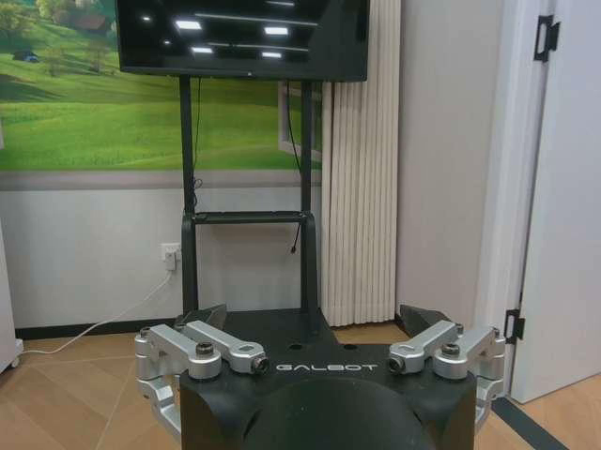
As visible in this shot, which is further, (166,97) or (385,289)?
(385,289)

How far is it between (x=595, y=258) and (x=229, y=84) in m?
1.598

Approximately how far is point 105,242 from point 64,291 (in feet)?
0.971

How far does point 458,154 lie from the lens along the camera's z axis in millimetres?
1328

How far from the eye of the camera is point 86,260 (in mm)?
1666

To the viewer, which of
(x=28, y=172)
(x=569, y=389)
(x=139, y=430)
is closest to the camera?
(x=139, y=430)

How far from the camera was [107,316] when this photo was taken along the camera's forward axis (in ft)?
5.663

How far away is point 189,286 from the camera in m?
1.493

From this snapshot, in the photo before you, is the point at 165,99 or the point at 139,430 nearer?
the point at 139,430

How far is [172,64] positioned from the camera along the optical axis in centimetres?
139.1

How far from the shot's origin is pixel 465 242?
1319mm

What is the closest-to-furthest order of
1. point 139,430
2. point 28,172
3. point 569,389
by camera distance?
point 139,430, point 569,389, point 28,172

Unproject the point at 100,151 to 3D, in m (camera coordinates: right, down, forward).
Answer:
(-0.854, -0.336, 1.601)

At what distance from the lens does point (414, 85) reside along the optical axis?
1.597 metres

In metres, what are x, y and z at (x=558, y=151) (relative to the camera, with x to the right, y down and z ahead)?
(0.828, -0.242, 1.149)

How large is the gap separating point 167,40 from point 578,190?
1545 mm

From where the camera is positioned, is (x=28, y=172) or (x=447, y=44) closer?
(x=447, y=44)

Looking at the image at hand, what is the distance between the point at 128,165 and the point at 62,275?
1.924ft

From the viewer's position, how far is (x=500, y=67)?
111.7 centimetres

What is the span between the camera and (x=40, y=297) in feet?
5.442

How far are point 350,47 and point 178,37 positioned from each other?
0.674m

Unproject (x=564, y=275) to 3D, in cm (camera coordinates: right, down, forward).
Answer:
(92.3, 16.3, 124.8)

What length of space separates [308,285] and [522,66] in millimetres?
1070
